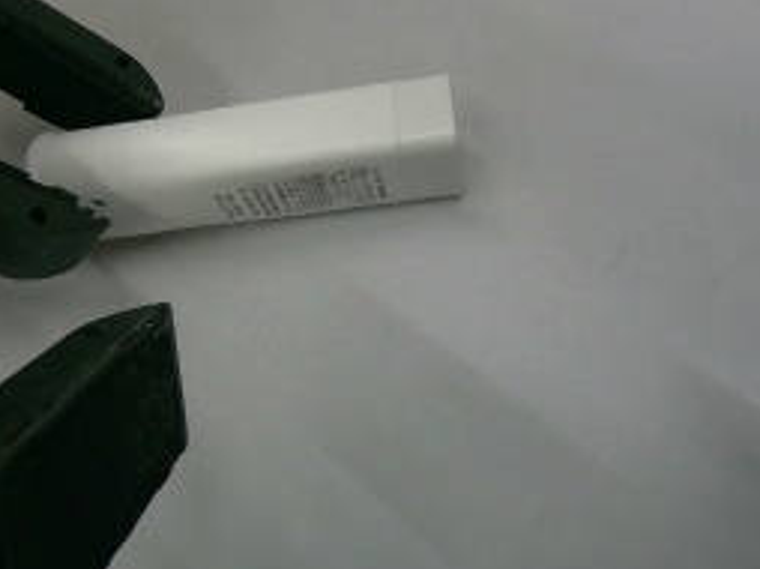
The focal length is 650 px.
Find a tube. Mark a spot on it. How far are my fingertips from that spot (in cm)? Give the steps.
Where the fingertips would meet: pixel (487, 316), depth ~ 11.2 cm
Tube: pixel (252, 157), depth ~ 13.0 cm
Forward = object depth - fingertip depth = 13.0 - 11.2 = 1.8 cm
Right of the fingertips ~ -4.5 cm
Down from the fingertips ~ -3.1 cm
Distance = sqrt(forward**2 + right**2 + down**2) = sqrt(1.8**2 + (-4.5)**2 + (-3.1)**2) = 5.8 cm
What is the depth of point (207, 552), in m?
0.115
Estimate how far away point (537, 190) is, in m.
0.142
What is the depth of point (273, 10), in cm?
18.0
